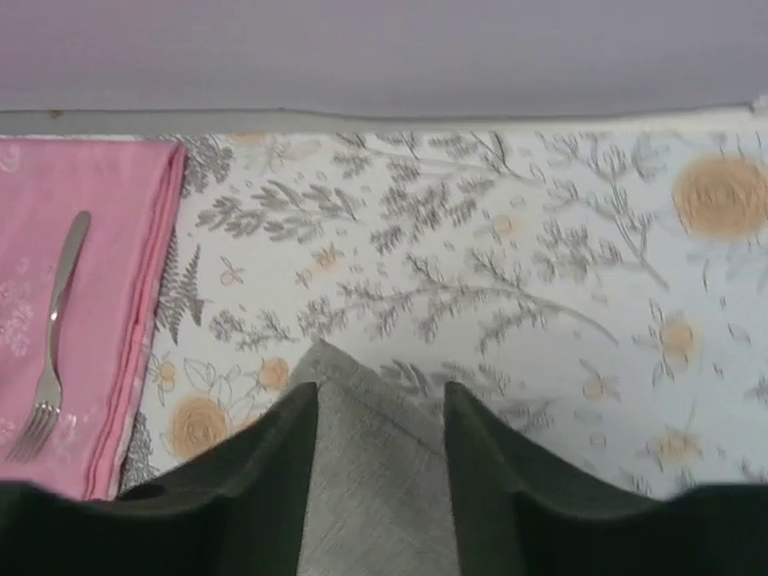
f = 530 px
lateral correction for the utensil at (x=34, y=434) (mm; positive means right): -224
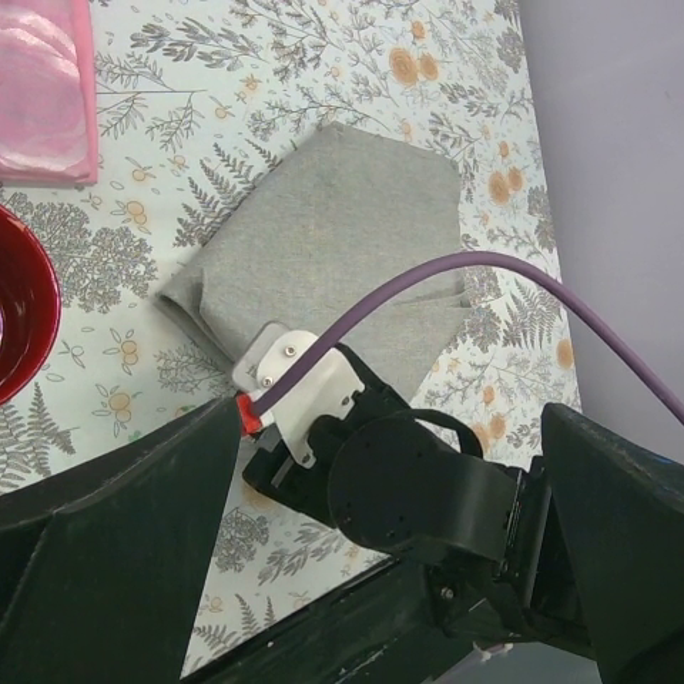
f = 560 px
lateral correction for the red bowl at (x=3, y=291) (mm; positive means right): -215
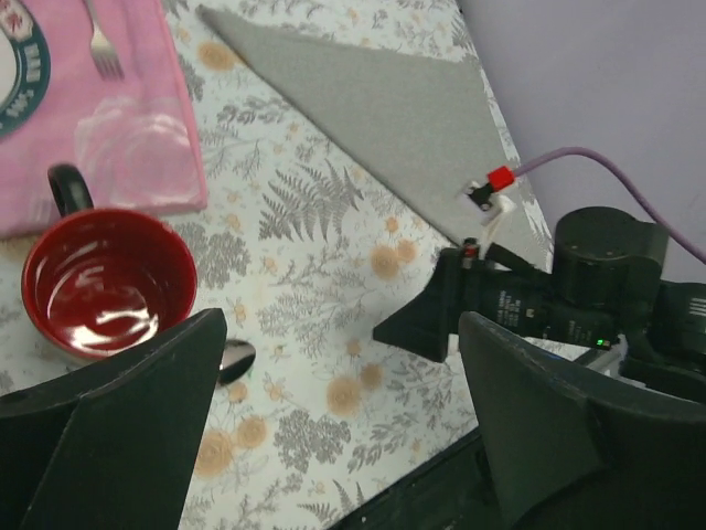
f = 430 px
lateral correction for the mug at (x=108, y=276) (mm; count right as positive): -199
